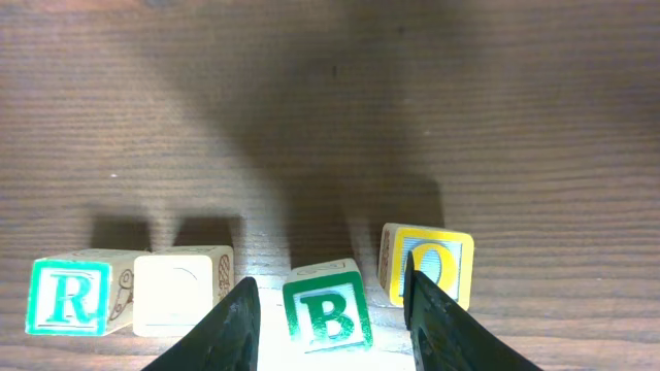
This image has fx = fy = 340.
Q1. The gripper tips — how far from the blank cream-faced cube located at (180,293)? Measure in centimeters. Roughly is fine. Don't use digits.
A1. six centimetres

